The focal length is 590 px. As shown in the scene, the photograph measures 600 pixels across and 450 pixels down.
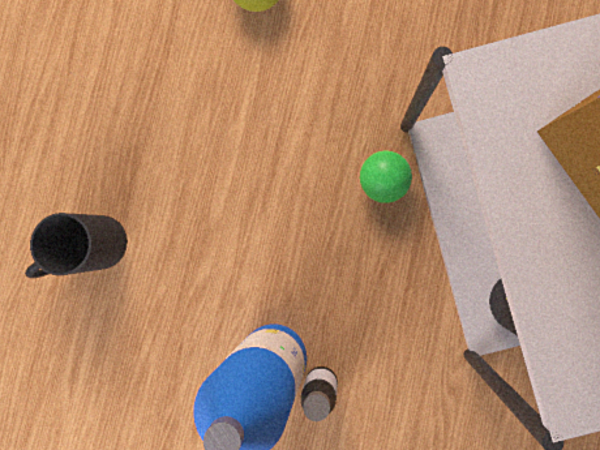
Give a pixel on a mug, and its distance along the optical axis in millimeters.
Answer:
(71, 244), 802 millimeters

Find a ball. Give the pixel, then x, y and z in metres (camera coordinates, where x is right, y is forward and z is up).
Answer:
[385, 176], at (0.105, 0.715, 0.060)

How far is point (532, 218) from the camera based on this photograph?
0.455m

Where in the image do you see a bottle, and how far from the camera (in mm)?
[318,393], 681 mm

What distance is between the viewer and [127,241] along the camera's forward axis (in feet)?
2.658

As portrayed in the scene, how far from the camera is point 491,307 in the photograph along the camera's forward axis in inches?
29.12

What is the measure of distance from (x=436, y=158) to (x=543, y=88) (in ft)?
1.005

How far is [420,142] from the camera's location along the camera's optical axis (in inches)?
29.99

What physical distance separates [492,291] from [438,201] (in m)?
0.131

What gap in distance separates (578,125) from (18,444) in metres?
0.795

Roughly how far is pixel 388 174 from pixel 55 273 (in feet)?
1.343

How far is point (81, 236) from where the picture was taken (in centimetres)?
81.3

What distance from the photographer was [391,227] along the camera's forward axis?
78.0cm

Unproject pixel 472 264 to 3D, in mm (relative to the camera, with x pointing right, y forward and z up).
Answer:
(223, 755, -50)

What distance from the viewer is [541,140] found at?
0.455 m

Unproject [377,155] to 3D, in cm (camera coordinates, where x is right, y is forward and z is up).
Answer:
(9.8, 73.0, 8.7)

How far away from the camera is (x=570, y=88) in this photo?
1.485 ft
